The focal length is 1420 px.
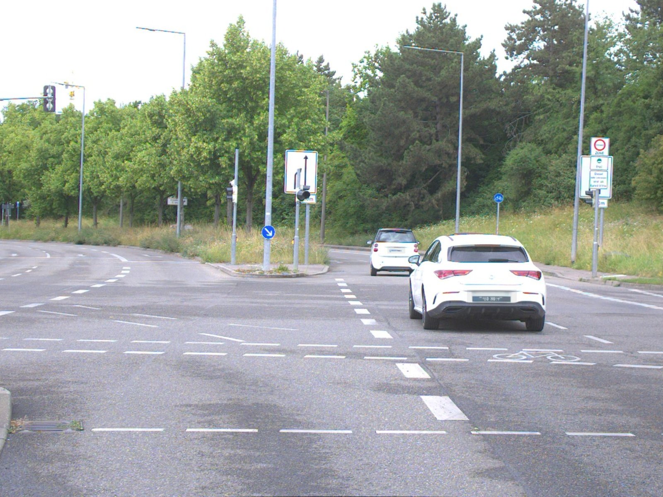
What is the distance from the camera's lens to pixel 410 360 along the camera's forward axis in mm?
16090

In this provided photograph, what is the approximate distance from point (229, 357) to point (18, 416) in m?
5.73

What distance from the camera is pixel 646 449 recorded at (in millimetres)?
9744

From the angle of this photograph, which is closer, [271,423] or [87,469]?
[87,469]

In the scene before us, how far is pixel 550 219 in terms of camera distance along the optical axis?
260 ft

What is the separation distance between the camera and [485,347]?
59.6 ft

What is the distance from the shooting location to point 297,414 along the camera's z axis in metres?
11.3

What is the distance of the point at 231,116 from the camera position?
61.7 metres

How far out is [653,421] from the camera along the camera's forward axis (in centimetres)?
1127

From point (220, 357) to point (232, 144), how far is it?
45.3 m

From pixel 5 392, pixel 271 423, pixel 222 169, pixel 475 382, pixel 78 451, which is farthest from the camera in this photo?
pixel 222 169

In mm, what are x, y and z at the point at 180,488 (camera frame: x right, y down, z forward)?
(-870, 1371, 8175)

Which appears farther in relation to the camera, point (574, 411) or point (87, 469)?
point (574, 411)

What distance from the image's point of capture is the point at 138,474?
28.0 ft

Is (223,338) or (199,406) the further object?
(223,338)

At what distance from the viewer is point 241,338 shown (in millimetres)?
18918

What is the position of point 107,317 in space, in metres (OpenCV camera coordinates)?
(-3.66, 1.12, 23.11)

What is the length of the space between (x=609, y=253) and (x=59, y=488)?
1778 inches

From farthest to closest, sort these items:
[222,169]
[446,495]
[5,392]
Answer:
[222,169], [5,392], [446,495]

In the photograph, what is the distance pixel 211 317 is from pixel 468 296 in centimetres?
527

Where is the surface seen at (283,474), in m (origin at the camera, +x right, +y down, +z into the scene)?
(-0.29, 1.37, 8.64)

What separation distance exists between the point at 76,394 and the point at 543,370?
524cm

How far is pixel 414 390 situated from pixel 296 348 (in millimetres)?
4531
